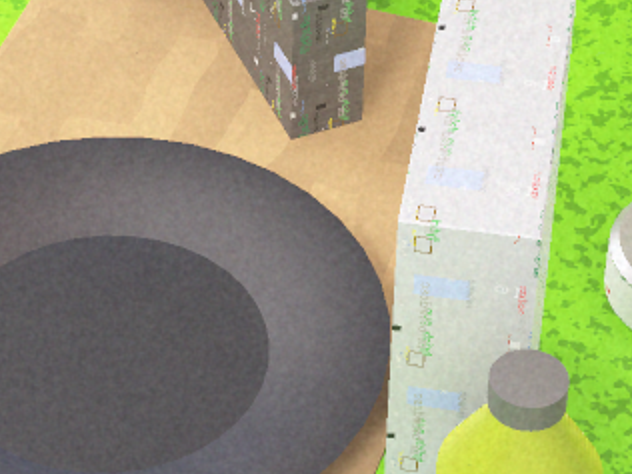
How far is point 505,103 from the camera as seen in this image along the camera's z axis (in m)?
1.071

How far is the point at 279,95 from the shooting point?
1.361 metres

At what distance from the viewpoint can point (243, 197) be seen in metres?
1.313

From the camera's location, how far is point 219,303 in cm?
127.6

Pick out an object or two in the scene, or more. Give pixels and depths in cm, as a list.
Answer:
- box (471,227): 102.1 cm
- plate (107,337): 125.8 cm

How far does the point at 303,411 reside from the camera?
47.96 inches

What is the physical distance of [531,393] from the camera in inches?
40.04

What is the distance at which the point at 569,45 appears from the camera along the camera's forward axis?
1098mm

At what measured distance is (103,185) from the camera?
1321mm
